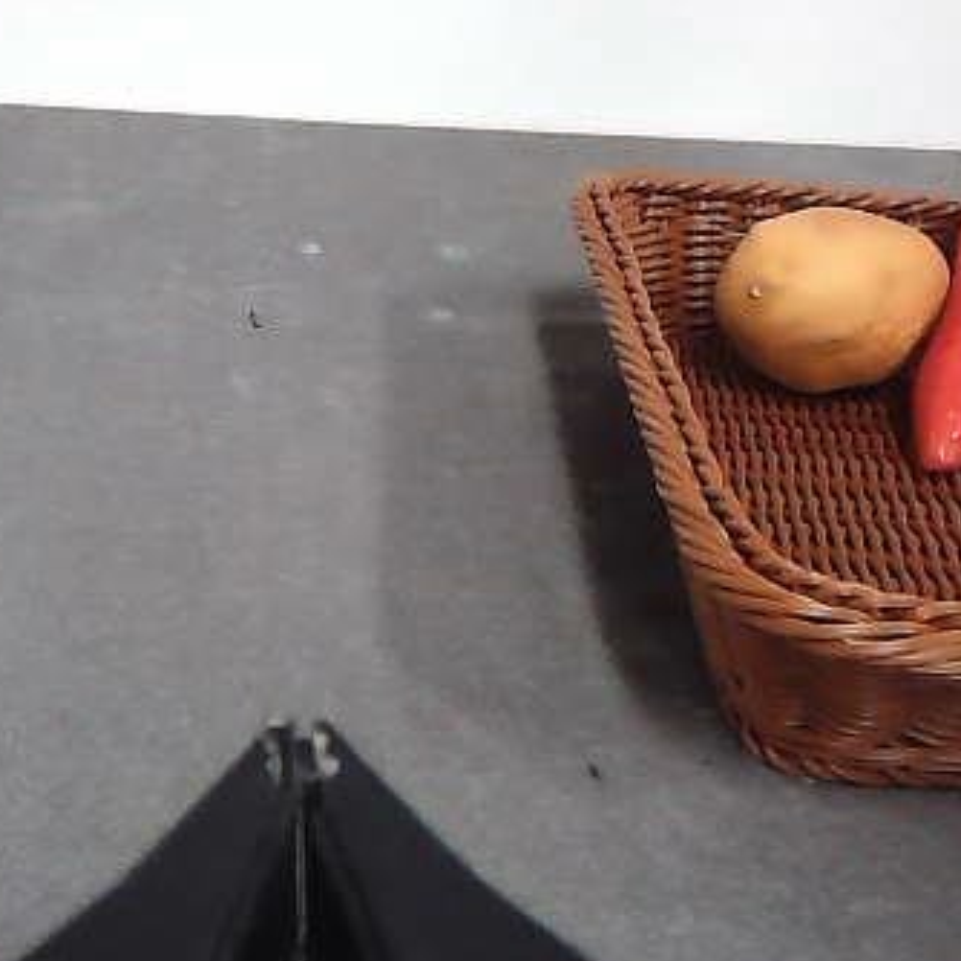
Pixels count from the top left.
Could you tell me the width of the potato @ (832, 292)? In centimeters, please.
7.1
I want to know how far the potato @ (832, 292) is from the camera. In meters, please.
0.430
